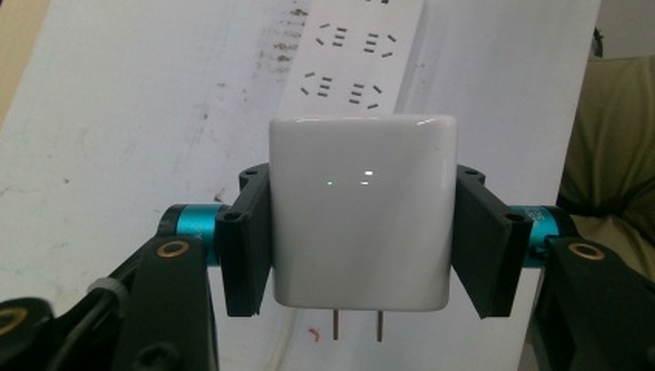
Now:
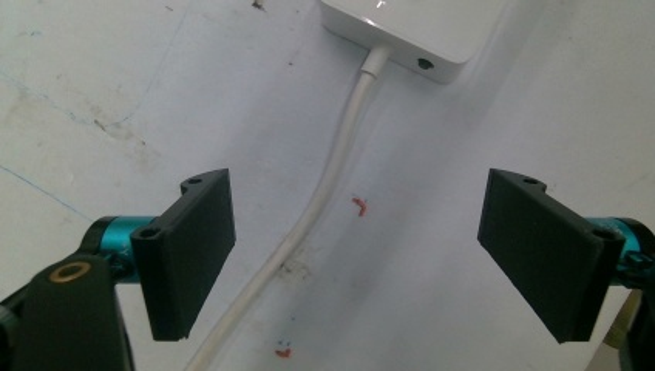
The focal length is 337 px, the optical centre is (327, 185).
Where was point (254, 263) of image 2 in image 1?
out of view
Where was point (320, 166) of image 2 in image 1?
[281, 310]
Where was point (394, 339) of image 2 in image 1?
out of view
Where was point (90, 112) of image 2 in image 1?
hidden
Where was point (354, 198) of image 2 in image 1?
[310, 330]
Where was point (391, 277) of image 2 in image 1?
out of view
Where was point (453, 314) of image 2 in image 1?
out of view
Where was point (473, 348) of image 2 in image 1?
out of view
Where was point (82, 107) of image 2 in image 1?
hidden
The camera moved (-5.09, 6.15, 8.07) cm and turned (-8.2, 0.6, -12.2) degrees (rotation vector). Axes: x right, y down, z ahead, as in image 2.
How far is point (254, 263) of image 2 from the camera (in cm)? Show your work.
In image 1: out of view, so can't triangulate
Depth ~ 19.9 cm
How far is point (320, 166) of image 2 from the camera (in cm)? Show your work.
In image 1: (281, 310)
Lens distortion: small
With the camera's turn undone = (281, 310) rotated by (8.2, -0.6, 12.2) degrees = (260, 246)
Disparity in y = 246 - 166 = 80 px
Pixels from centre = 246 - 185 = 61 px
Depth = (focal length * move down - pixels from centre * move ahead) / disparity = (337 * 6.15 - 61 * 8.07) / 80 = (2072.55 - 492.27) / 80 = 1580.28 / 80 = 19.8 cm
